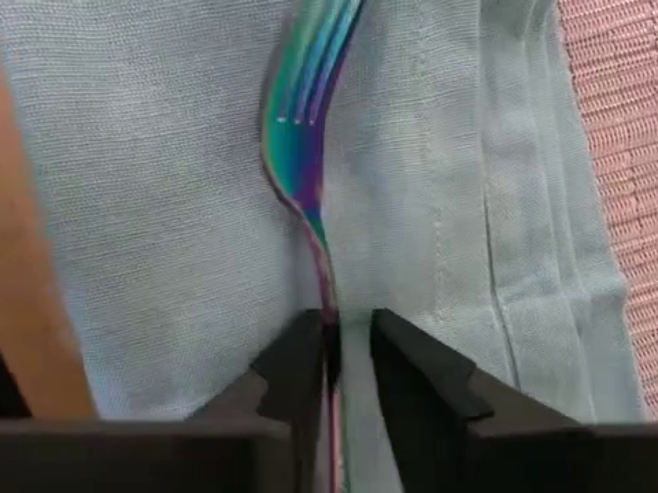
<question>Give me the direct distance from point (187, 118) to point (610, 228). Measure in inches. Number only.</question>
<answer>4.6</answer>
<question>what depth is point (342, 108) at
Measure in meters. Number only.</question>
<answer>0.105</answer>
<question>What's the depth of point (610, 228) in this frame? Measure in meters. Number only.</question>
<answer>0.127</answer>
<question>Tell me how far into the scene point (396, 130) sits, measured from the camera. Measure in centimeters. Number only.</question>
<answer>10.7</answer>
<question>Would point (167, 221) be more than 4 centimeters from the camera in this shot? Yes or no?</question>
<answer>Yes.</answer>
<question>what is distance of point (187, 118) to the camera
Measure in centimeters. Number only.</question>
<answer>9.9</answer>
